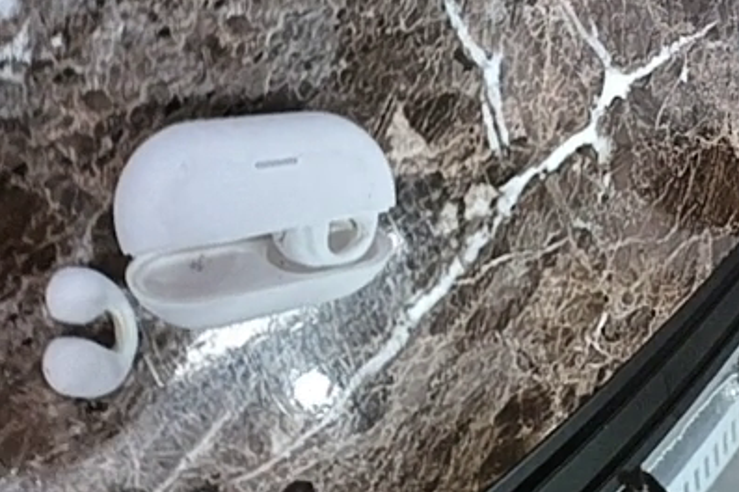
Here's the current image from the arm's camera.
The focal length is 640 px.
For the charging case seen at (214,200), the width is 4 centimetres.
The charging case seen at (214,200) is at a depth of 12 centimetres.
